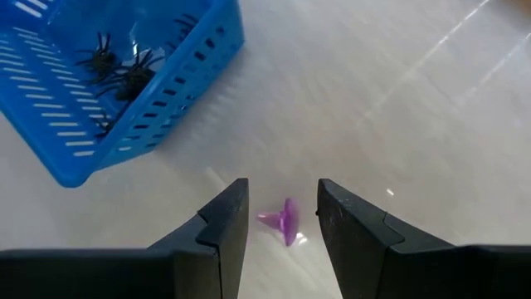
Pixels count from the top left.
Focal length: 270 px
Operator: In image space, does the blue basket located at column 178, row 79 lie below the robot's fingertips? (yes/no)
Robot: no
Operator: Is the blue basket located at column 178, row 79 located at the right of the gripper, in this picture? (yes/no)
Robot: no
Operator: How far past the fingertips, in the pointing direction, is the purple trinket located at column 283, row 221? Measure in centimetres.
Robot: ~3.0cm
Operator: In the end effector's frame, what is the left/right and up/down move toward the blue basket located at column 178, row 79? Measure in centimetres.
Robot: left: 4.8cm / up: 4.2cm
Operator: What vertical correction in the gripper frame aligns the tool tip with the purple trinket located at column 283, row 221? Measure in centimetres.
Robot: down: 3.4cm
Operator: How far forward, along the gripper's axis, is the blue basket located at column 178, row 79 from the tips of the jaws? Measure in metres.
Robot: ~0.025m
